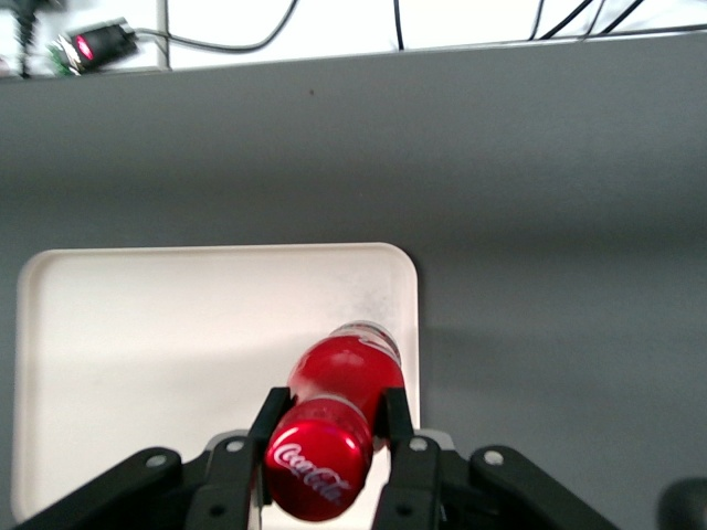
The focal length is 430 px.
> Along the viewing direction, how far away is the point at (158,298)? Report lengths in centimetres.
Around 41.4 centimetres.
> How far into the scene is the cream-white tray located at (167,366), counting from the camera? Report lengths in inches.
Close to 16.1 inches.
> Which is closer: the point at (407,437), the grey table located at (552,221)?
the point at (407,437)
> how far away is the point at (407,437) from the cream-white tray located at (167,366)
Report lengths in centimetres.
About 36.1 centimetres.
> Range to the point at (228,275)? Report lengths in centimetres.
That's 40.9 centimetres.
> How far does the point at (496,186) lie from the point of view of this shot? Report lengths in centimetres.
I'd estimate 39.5 centimetres.
